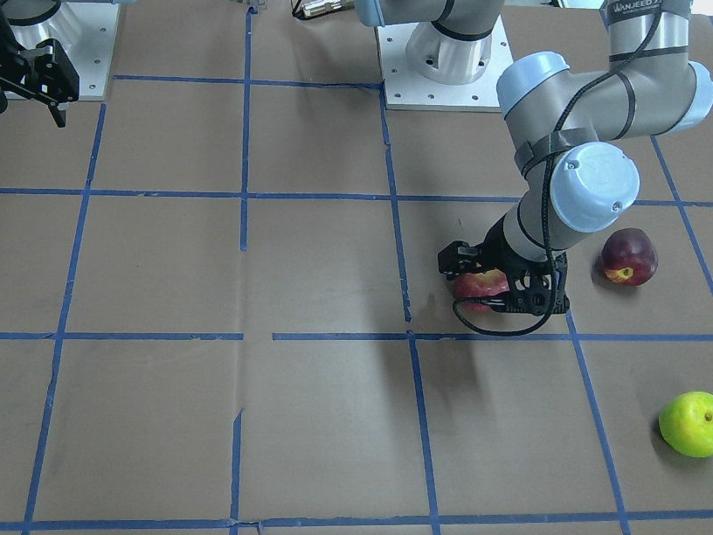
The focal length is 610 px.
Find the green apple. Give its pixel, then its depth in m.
(695, 424), 0.758 m
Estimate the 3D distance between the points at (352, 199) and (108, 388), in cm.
46.4
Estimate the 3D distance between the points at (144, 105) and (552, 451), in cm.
82.6
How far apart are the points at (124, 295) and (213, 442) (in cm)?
25.0
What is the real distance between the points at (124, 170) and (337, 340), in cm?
44.2
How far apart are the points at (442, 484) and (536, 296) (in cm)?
27.1
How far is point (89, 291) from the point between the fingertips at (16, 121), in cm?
31.2
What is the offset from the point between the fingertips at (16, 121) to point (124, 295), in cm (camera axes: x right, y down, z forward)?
4.6, 20.0, 24.4
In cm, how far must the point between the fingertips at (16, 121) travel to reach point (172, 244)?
33.4
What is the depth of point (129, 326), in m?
0.855
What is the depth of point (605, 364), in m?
0.860
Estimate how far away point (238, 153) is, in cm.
101.3
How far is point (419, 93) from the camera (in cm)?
108.3
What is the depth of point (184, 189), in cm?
97.2
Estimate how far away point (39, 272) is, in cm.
89.0
